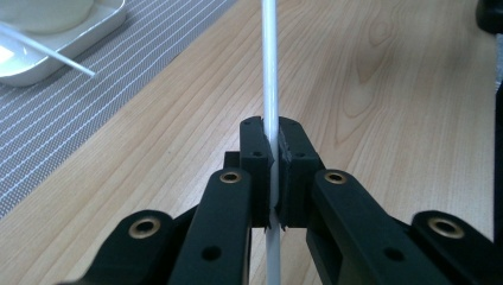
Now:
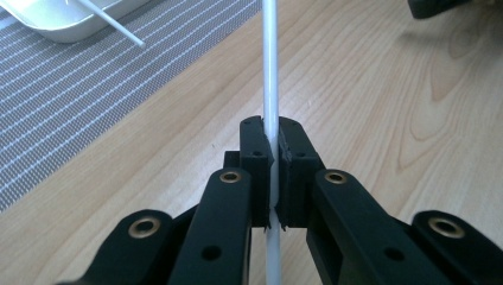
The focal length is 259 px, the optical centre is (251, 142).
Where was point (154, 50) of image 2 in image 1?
[109, 80]
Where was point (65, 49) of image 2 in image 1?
[25, 91]
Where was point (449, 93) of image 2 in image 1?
[373, 74]
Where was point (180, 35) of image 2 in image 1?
[132, 63]
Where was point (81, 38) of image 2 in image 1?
[39, 79]
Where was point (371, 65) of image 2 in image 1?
[305, 62]
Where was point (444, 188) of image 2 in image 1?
[377, 153]
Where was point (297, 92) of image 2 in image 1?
[241, 94]
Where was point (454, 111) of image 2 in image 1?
[379, 88]
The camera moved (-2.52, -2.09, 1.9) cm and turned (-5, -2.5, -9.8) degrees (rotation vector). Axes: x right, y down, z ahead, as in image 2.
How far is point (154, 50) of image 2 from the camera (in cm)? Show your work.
In image 1: (109, 80)
Lens distortion: small
With the camera's turn undone = (109, 80) rotated by (5, 2.5, 9.8) degrees = (134, 35)
Parallax in x = 134 − 154 = -20 px
Pixels from centre = 134 − 251 = -117 px
Depth = (focal length × move right − pixels from centre × move ahead) ÷ parallax = (259 × (-2.52) − (-117) × 1.9) ÷ (-20) = (-652.68 − (-222.3)) ÷ (-20) = -430.38 ÷ (-20) = 21.5 cm
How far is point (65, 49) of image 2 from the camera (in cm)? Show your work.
In image 1: (25, 91)
Lens distortion: small
With the camera's turn undone = (25, 91) rotated by (5, 2.5, 9.8) degrees = (52, 33)
Parallax in y = 33 − 49 = -16 px
Pixels from centre = 33 − 142 = -109 px
Depth = (focal length × move down − pixels from centre × move ahead) ÷ parallax = (259 × (-2.09) − (-109) × 1.9) ÷ (-16) = (-541.31 − (-207.1)) ÷ (-16) = -334.21 ÷ (-16) = 20.9 cm
